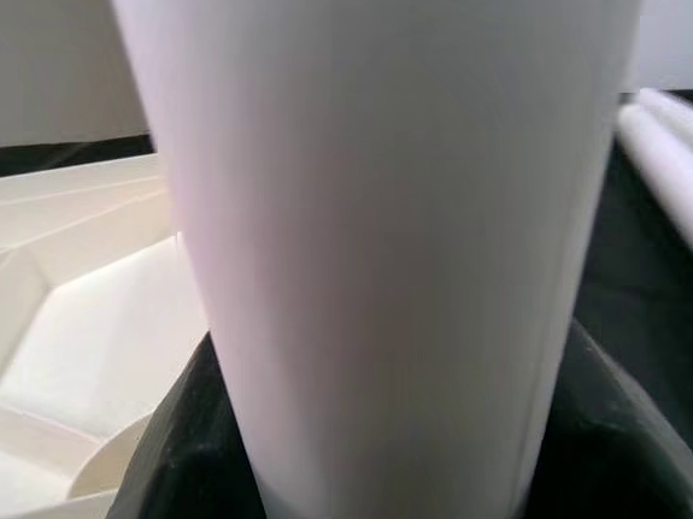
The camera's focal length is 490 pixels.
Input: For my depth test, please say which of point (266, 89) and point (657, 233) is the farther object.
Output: point (657, 233)
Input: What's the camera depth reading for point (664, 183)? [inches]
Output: 11.8 inches
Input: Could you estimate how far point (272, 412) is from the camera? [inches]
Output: 2.1 inches
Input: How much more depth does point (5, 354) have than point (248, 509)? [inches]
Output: 6.6 inches
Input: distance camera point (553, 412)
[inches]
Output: 2.3 inches
